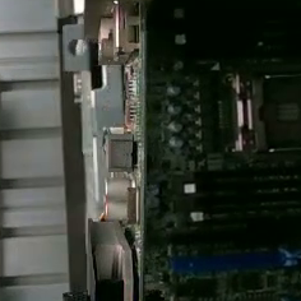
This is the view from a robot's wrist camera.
**Depth reading at the surface at x=117, y=144, in centimeters?**
14.8 centimeters, roughly.

**Depth reading at the dark green motherboard at x=286, y=216, in centimeters?**
41.6 centimeters, roughly.

**Depth reading at the surface at x=203, y=218, in centimeters?**
39.8 centimeters, roughly.

